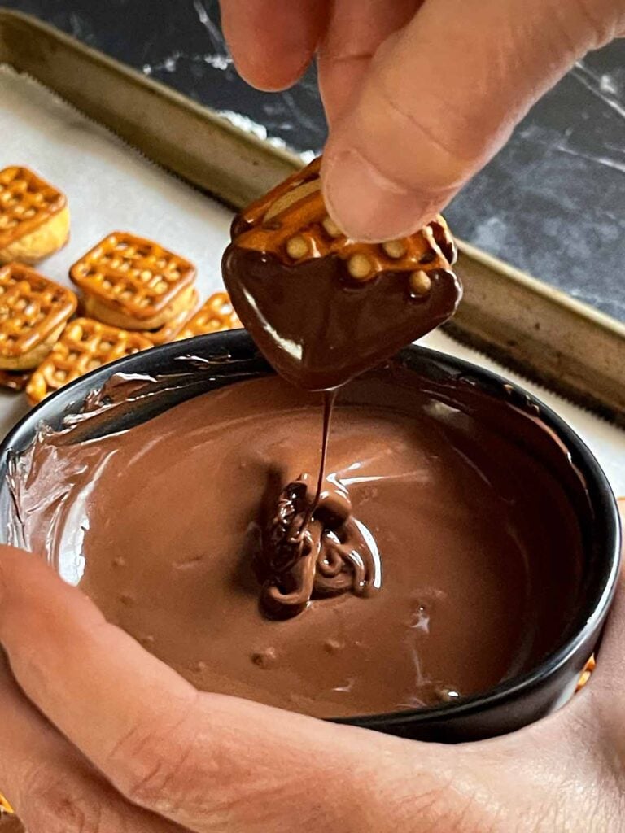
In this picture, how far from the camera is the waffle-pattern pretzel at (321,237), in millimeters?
~246 millimeters.
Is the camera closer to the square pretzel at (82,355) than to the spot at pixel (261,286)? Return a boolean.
False
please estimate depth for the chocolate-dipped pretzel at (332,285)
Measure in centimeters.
~24.9 centimeters.
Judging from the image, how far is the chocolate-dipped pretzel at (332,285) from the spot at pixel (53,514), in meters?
~0.070 meters.
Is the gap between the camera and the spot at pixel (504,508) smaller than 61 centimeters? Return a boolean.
True
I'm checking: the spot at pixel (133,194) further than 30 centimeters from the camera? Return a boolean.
True
